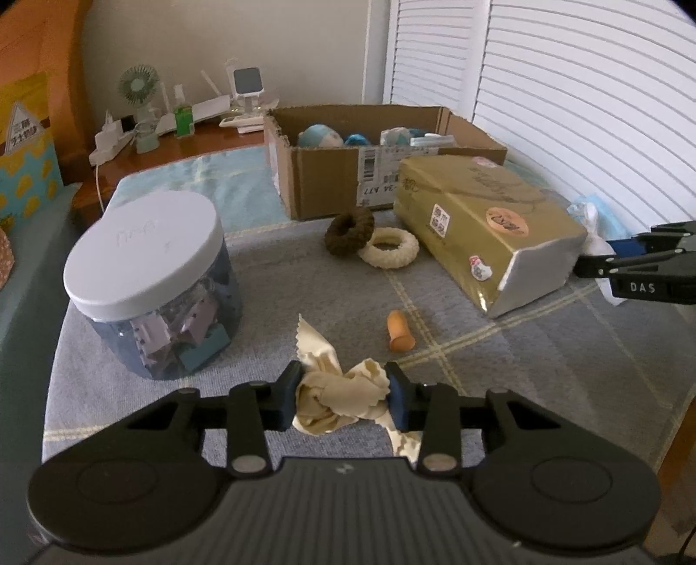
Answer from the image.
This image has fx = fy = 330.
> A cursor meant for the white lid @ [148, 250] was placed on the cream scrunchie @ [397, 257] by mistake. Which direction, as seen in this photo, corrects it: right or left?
left
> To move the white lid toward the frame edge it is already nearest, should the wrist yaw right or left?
right
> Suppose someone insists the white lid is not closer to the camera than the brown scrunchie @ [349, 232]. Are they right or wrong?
wrong
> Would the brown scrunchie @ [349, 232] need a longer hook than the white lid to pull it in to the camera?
yes
